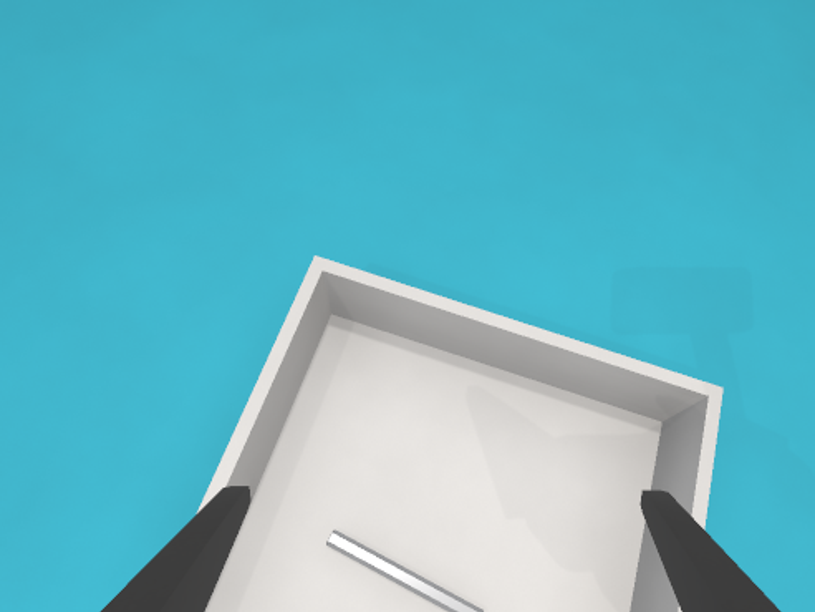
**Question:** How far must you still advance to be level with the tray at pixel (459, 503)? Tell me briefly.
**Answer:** 4.6 inches along the approach axis.

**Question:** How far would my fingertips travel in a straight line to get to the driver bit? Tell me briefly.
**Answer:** approx 5.3 inches

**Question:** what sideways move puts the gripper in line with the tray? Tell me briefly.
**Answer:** 0.2 inches to the right.

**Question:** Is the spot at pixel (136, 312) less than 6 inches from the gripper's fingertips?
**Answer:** nope

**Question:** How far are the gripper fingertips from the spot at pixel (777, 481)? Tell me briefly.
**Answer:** About 8.6 inches from the spot at pixel (777, 481).

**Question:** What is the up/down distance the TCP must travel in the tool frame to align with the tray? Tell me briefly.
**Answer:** Should be 3.2 inches down.

